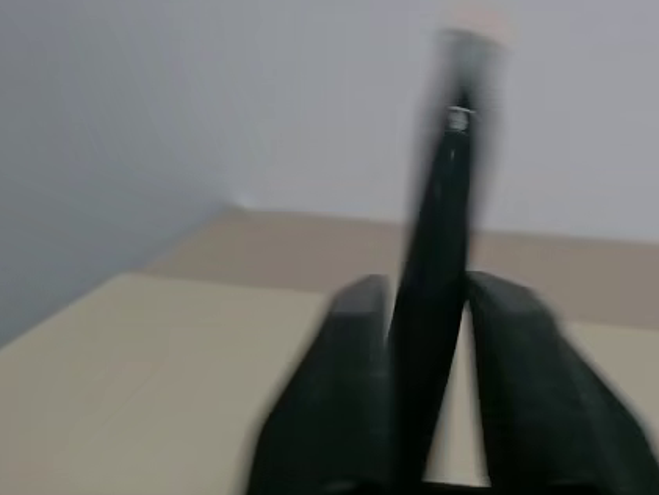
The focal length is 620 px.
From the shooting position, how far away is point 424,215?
92 mm

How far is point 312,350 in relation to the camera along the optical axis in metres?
0.077

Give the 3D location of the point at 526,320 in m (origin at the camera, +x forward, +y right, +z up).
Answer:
(0.079, 0.026, -0.010)

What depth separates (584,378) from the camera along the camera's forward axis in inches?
2.72

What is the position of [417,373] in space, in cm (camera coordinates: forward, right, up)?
(8.8, 1.3, -1.8)

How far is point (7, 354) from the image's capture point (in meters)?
0.415

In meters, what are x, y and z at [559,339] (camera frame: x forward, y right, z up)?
(0.076, 0.029, -0.012)

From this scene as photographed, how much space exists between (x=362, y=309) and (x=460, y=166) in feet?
0.086

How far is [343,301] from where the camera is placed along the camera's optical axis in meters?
0.089

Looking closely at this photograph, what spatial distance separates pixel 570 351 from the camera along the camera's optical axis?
7.4 cm

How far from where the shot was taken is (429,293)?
3.54 inches

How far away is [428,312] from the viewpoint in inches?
3.52

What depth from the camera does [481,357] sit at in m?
0.077
